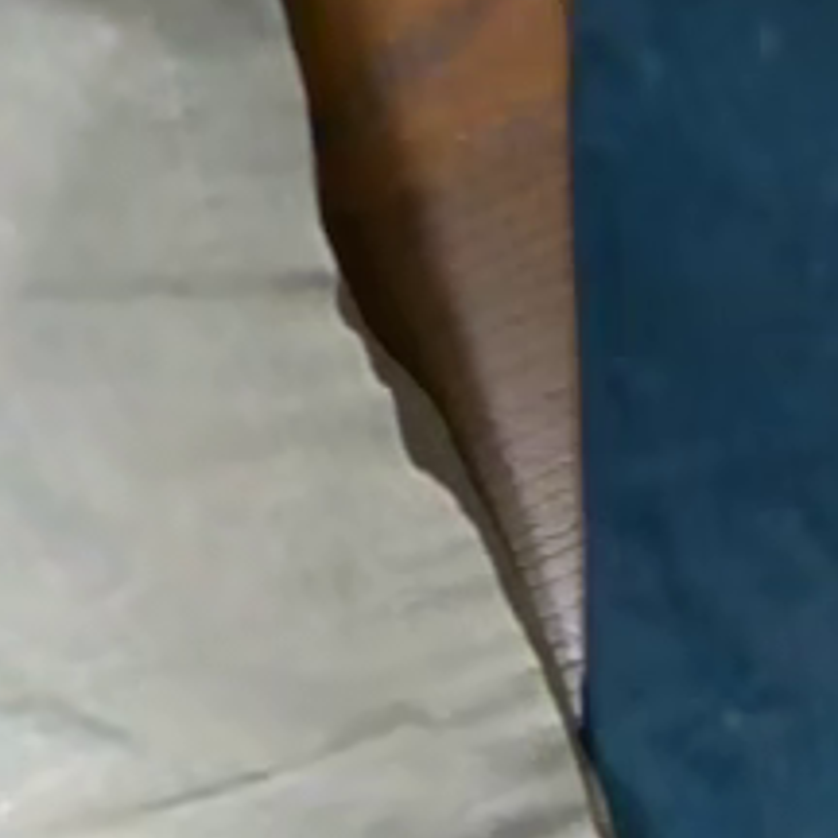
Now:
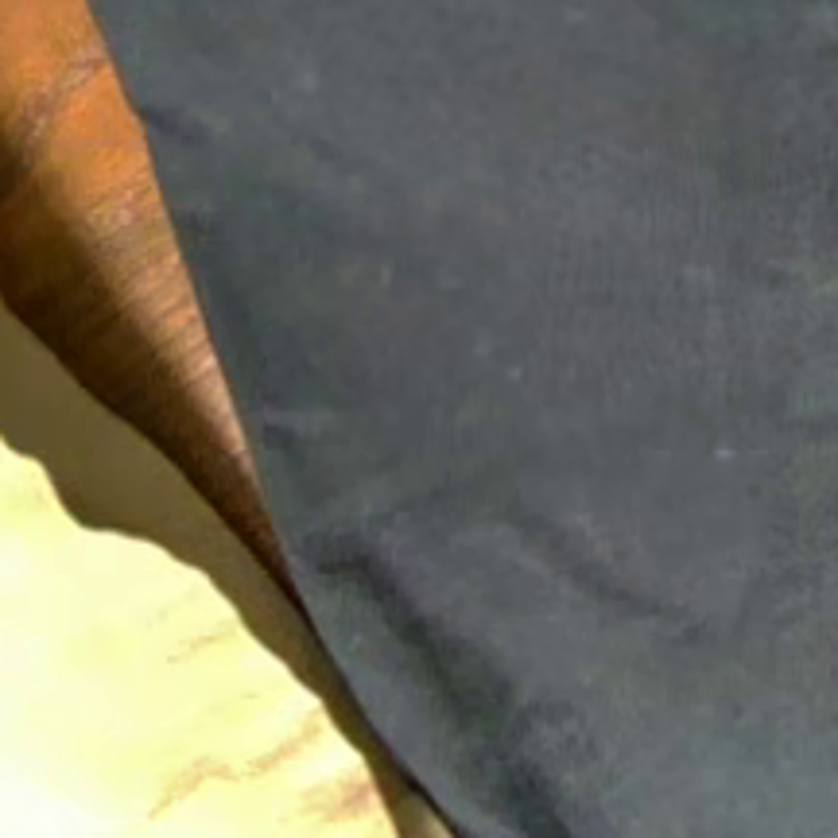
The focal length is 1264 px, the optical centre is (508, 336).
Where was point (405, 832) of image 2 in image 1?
[595, 796]
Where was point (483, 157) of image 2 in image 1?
out of view
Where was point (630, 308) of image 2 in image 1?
out of view
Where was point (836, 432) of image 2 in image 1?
out of view
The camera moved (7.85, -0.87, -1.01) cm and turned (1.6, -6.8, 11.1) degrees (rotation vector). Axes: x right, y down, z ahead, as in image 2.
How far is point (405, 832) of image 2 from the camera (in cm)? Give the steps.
Match in image 1: (595, 796)
Lens distortion: small
With the camera's turn undone = (595, 796) rotated by (-1.6, 6.8, -11.1) degrees = (842, 805)
Shift in x = 842 − 405 = 437 px
Pixels from centre = 842 − 508 = 334 px
Depth = (focal length × move right − pixels from centre × move ahead) / shift = (1264 × 7.85 − 334 × (-1.01)) / 437 = (9922.4 − (-337.34)) / 437 = 10259.74 / 437 = 23.5 cm
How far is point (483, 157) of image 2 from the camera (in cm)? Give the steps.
Match in image 1: out of view, so can't triangulate
Depth by eye ≈ 18.9 cm
